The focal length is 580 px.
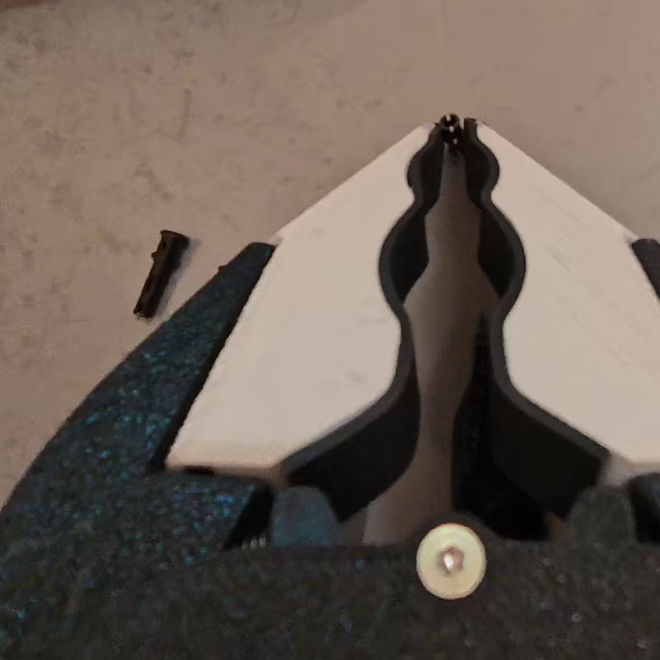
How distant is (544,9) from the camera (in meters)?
0.139

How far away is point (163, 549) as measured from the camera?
6.7 centimetres

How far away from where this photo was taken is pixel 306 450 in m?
0.072

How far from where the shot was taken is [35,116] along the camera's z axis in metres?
0.200

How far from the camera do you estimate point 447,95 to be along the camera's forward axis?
0.149 metres

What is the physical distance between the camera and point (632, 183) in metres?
0.131

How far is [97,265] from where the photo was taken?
18.8cm

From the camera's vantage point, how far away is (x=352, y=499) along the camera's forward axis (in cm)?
8.1

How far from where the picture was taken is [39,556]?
0.070 meters
